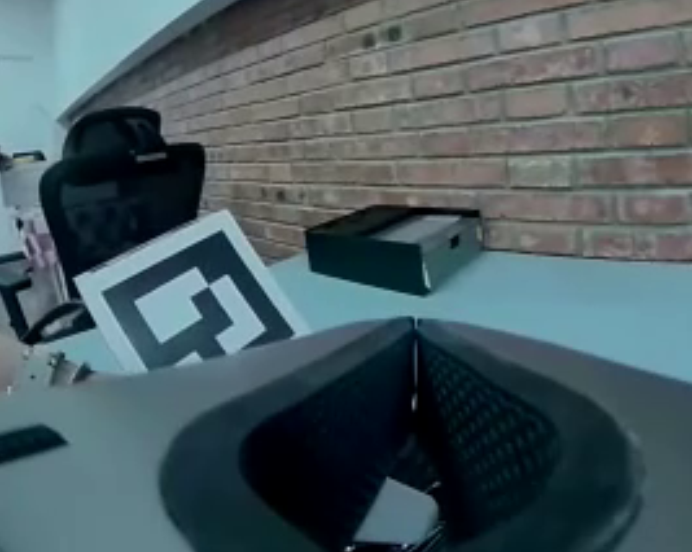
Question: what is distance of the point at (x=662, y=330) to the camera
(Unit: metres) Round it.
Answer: approx. 0.37 m

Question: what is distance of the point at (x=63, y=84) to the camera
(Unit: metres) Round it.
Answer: approx. 2.97 m

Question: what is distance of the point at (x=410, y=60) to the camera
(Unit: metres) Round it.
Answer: approx. 0.67 m

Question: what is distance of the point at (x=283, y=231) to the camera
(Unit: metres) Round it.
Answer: approx. 1.19 m

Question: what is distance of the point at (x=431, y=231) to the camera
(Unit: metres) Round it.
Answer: approx. 0.61 m

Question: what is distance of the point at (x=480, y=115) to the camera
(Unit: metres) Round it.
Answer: approx. 0.61 m

